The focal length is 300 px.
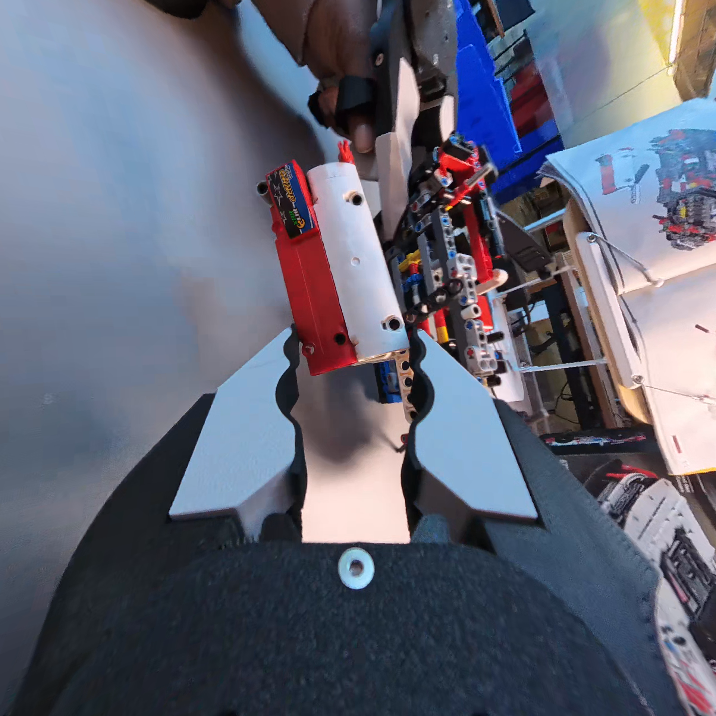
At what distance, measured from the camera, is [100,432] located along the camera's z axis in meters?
0.120

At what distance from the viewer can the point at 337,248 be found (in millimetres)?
137

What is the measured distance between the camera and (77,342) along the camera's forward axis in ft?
0.398

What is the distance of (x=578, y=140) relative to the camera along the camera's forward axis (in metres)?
3.622

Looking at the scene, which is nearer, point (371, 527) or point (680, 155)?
point (371, 527)

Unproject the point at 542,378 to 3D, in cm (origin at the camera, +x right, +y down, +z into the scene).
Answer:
(231.1, 25.5, 377.2)

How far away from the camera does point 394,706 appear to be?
0.121 feet

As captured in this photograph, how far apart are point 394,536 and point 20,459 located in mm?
214

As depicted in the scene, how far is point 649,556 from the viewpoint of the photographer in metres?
0.405

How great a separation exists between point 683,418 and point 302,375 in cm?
49.2

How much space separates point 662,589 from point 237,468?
23.55 inches

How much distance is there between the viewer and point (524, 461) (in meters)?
0.072

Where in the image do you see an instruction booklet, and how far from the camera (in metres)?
(658, 193), 0.363 metres

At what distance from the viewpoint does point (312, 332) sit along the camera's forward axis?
5.45 inches

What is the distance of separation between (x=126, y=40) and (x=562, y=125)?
5.199 metres

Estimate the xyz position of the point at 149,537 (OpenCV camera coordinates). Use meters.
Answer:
(-0.040, 0.034, 0.057)

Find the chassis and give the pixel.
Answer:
(454, 251)

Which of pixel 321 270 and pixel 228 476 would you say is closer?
pixel 228 476

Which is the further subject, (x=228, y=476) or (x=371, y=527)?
(x=371, y=527)
